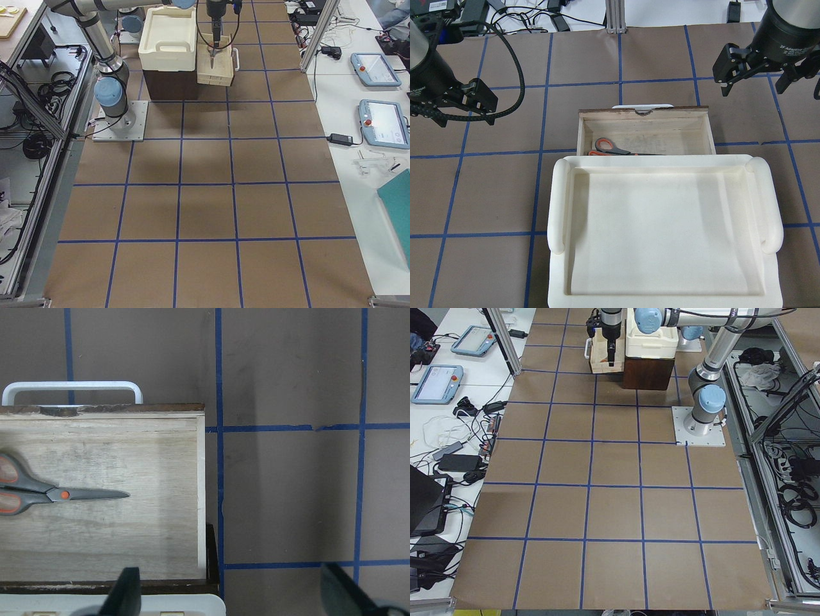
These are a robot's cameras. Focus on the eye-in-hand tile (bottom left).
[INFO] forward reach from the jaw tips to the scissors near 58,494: 22.4 cm
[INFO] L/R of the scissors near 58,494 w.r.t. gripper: Left
